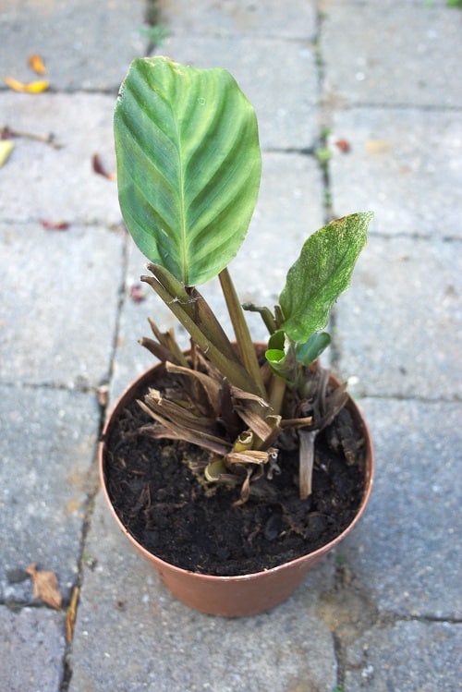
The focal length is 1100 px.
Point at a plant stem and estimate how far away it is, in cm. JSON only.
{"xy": [242, 332], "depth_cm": 58.6}
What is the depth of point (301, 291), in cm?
55.4
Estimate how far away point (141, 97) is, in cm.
53.2
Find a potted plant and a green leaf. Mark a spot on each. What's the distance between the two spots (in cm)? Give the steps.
Potted plant: pixel (224, 404), depth ≈ 59.8 cm
Green leaf: pixel (186, 164), depth ≈ 53.8 cm
Difference in the image plane ≈ 12.1 cm
Depth difference = 59.8 - 53.8 = 6.0 cm
Distance = sqrt(difference in the image plane^2 + depth difference^2) = sqrt(12.1^2 + 6.0^2) = 13.5 cm
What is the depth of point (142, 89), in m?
0.53
